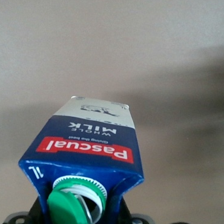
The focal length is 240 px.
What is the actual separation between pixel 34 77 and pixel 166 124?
0.915 ft

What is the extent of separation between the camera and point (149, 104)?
47.7 cm

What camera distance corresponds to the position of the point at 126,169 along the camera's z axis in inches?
4.44

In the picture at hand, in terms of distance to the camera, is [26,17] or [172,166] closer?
[26,17]

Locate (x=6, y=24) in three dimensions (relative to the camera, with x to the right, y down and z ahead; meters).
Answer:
(-0.194, -0.161, 0.423)

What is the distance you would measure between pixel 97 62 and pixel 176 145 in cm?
23.6

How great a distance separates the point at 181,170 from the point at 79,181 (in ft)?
1.45

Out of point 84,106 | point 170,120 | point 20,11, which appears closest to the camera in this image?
point 84,106

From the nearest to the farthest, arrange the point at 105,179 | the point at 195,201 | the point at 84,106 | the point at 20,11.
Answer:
the point at 105,179
the point at 84,106
the point at 20,11
the point at 195,201

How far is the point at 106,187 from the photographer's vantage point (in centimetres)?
11.6

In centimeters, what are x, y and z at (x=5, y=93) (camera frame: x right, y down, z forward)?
(-20.9, -3.7, 44.5)

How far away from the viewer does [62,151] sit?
0.12 meters

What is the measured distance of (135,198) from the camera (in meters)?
0.51

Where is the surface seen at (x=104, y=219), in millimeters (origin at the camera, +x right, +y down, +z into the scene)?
(-4, 56, 119)

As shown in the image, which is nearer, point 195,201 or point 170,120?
point 170,120

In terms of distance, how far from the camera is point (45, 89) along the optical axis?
45.2 cm

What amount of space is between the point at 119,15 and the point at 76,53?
104 mm

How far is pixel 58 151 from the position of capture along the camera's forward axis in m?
0.12

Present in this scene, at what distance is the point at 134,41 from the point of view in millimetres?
451

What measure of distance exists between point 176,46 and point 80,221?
41.9 centimetres

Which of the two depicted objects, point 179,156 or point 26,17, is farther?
point 179,156

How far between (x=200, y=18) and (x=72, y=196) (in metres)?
0.45

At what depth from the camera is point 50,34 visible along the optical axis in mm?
434
